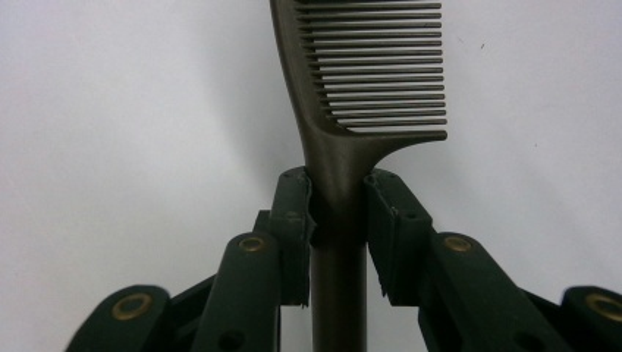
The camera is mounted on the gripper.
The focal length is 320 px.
**Which one's further back, the surface at (71, 53) or the comb at pixel (367, 72)?**
The surface at (71, 53).

**How far from the camera would you say the surface at (209, 178) is?**
14.5 cm.

**I'd like the distance from the camera to the surface at (223, 31).**
15.3 cm.

